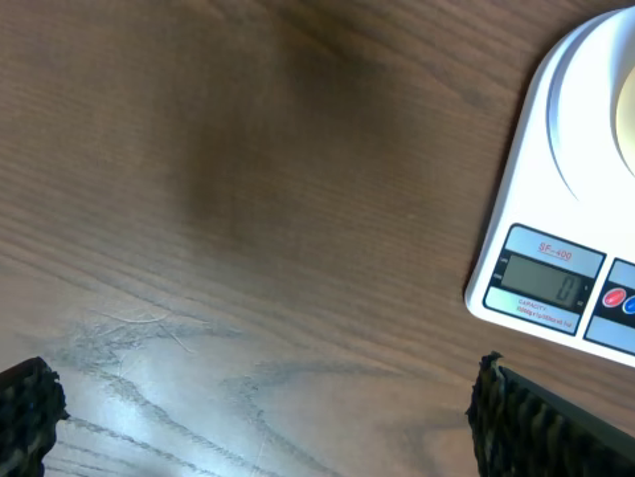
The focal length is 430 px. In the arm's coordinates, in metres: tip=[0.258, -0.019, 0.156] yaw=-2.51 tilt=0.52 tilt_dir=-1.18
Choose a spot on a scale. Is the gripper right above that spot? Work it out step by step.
Scale: at (578, 280)
Spot straight below the gripper: (231, 307)
Offset right in the image ≈ 0.214 m
Offset up in the image ≈ 0.017 m
Image right, in the arm's axes = (cos(yaw), sin(yaw)) = (cos(-2.51), sin(-2.51)) = (-0.807, -0.590)
Image up, in the arm's axes = (-sin(yaw), cos(yaw)) = (0.590, -0.807)
Move = offset right × image right + offset up × image up = 0.214 × (-0.807, -0.590) + 0.017 × (0.590, -0.807) = (-0.163, -0.140) m
New position = tip + move = (0.258, -0.019) + (-0.163, -0.140) = (0.095, -0.159) m
Distance to move = √((-0.163)² + (-0.140)²) = 0.215 m
Lined up (within 0.02 m)? 0.215 ≥ 0.02, so no
